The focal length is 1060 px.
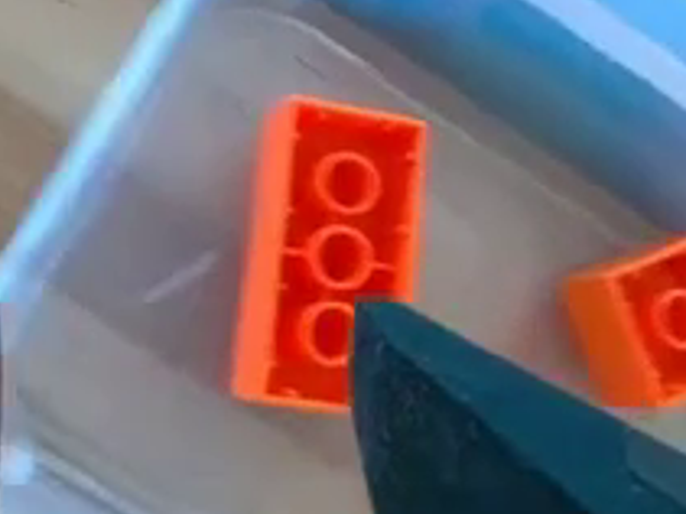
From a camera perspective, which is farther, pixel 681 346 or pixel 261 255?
pixel 681 346

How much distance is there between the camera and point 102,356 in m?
0.238

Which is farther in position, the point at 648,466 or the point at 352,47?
the point at 352,47

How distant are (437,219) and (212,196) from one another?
56mm

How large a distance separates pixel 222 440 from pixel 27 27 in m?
0.107

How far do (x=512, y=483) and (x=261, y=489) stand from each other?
0.580ft

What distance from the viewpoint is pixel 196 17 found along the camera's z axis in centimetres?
24.9

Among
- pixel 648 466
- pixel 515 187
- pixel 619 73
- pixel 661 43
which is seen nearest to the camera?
pixel 648 466

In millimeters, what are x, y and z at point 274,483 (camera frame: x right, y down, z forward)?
(-17, 52, 252)

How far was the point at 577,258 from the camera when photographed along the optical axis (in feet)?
0.922

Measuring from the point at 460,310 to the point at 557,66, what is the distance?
0.062 meters

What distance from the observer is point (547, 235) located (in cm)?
27.9

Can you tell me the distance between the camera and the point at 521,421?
0.083m

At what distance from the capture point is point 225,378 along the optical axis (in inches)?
9.80

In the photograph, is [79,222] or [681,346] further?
[681,346]

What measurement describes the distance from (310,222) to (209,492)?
0.219 ft

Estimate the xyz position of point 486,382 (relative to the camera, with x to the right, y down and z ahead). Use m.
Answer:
(0.011, 0.010, 0.091)

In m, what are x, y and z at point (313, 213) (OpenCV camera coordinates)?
(-0.007, -0.010, 0.233)

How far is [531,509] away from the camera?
78 millimetres

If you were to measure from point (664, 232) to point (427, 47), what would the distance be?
77mm

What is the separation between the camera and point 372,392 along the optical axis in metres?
0.103

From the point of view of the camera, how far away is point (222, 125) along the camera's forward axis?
0.821 ft

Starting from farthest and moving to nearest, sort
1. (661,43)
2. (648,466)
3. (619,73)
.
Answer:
(619,73), (661,43), (648,466)
